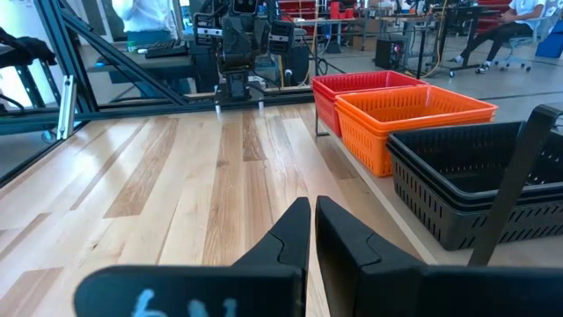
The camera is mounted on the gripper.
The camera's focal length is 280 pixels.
distance, fingertips to the red basket located at 348,79 (mm):
438
sideways offset of the orange basket located at 380,106 from fingertips (mm):
132 right
end effector approach offset of the orange basket located at 380,106 (mm):
330
